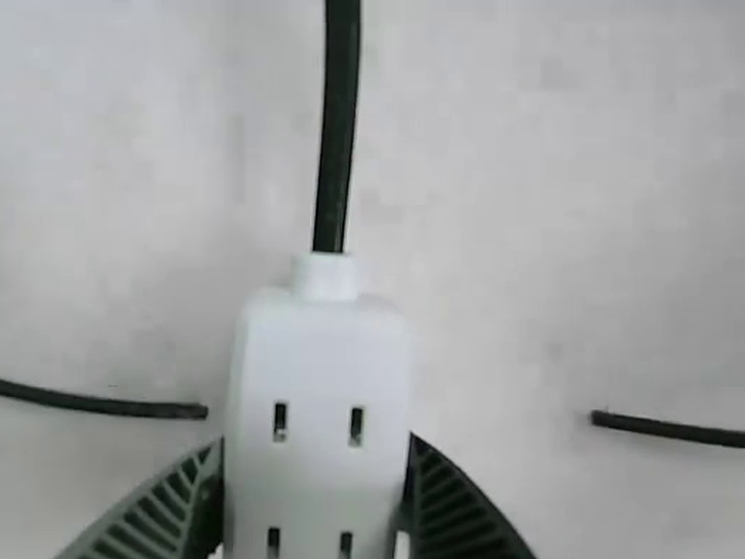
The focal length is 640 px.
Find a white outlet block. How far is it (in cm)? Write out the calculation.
Location: (316, 427)
Edges: (225, 417), (407, 424)
Apparent size = sqrt((407 - 225)**2 + (424 - 417)**2) = 182 px
True size ~ 3.0 cm
Distance from the camera = focal length * true size / apparent size = 640 * 3.0 / 182 = 10.5 cm
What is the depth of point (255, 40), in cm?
11.9
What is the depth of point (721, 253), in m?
0.130
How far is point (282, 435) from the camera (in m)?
0.106
